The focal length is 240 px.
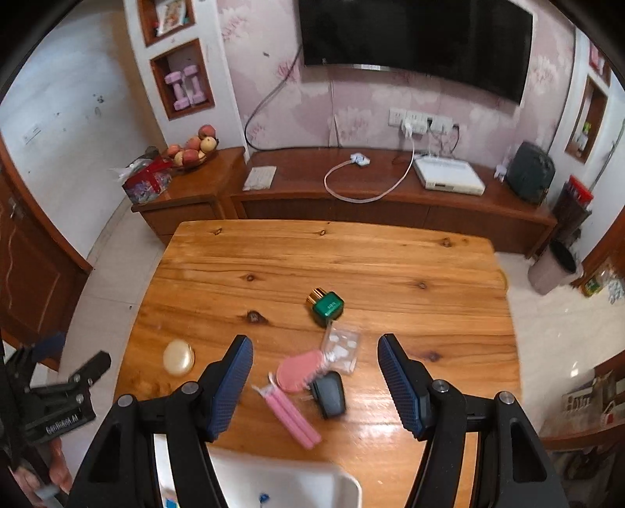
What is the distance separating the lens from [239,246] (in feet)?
1.360

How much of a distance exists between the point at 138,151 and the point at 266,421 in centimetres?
265.1

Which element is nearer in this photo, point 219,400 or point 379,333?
point 219,400

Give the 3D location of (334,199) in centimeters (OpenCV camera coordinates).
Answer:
(7.7, -31.3, 94.9)

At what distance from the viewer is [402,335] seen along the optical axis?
1.022 feet

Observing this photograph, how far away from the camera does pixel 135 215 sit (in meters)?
1.606

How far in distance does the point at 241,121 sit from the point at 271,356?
47.31 inches

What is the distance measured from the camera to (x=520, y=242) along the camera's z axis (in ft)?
3.381

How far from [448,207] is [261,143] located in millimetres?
997

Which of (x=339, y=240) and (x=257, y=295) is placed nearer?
(x=257, y=295)

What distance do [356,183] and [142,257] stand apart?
1.423 m

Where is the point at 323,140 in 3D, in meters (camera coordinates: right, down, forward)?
(0.039, -0.708, 1.118)

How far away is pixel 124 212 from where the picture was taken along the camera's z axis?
5.411 ft

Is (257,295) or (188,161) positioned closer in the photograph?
(257,295)

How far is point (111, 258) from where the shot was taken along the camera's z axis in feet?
4.475

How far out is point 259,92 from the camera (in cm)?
88.1

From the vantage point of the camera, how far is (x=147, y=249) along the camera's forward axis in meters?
1.365
